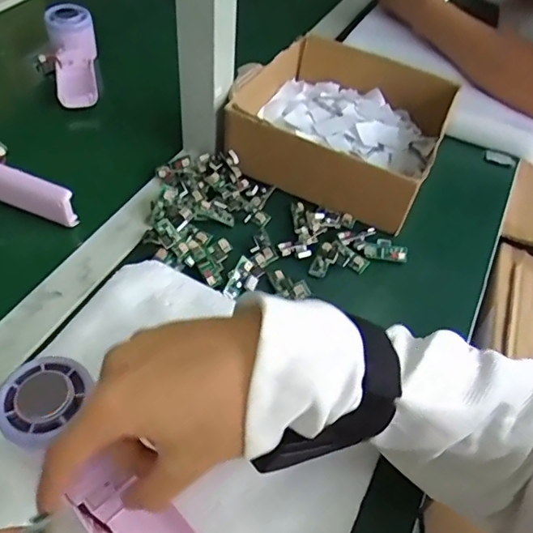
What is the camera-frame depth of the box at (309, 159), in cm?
57.5
